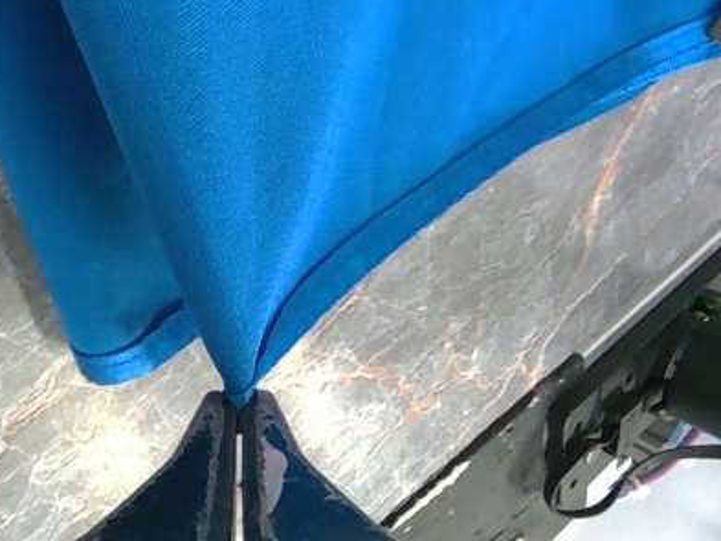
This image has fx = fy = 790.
Operator: The point at (74, 290) closer than 10 in to the lens?
Robot: Yes.
Operator: How far is the point at (521, 65) from me, looking through this camera (inches)?
Robot: About 9.3 in.
Operator: Does the gap between the lens and the point at (90, 376) exceed 10 in?
Robot: No.
Operator: Is the point at (703, 413) further away from the camera than the point at (72, 525)?
Robot: Yes.
Operator: Straight-line distance, the point at (696, 127) to the point at (74, 290) (inches)?
Robot: About 11.4 in.
